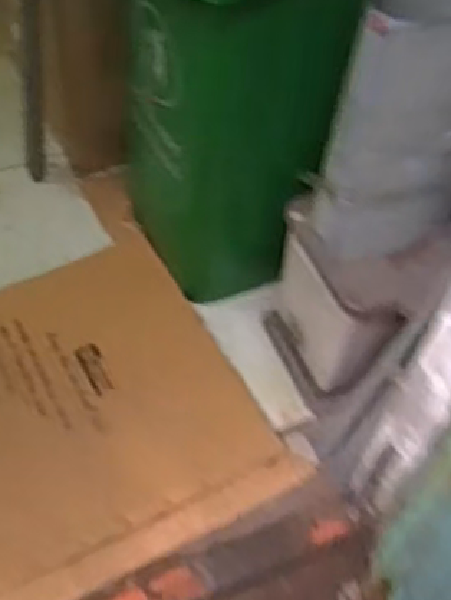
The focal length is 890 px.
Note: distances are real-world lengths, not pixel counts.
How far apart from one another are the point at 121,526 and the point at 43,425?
21.9 centimetres

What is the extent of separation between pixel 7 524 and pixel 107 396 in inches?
10.89

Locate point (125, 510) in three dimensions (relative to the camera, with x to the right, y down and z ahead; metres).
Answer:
(-0.168, 0.341, 1.509)

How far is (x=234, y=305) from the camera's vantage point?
172.9 cm

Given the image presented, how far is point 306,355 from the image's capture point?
64.76 inches

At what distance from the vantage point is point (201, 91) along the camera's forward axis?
135.6 centimetres

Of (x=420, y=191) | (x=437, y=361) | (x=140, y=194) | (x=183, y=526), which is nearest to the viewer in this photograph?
(x=437, y=361)

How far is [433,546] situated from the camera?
122.7 cm

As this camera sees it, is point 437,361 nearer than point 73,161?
Yes

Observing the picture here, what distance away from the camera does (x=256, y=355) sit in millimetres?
1712

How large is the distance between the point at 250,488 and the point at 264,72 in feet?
2.311

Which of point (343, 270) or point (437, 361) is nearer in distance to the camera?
point (437, 361)

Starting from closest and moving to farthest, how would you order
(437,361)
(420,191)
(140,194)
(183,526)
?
1. (437,361)
2. (420,191)
3. (183,526)
4. (140,194)

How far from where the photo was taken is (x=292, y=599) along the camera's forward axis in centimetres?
153.6

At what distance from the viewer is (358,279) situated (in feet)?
4.708

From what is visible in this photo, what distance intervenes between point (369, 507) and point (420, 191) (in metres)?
0.482

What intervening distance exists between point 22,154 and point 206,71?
70.9 cm

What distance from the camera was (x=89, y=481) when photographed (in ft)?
5.017

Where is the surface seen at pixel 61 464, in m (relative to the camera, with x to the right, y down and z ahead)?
(-0.282, 0.276, 1.537)

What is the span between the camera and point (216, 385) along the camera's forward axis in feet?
5.451

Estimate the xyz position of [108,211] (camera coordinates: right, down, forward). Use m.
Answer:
(-0.246, -0.186, 1.851)

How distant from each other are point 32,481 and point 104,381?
0.222 metres
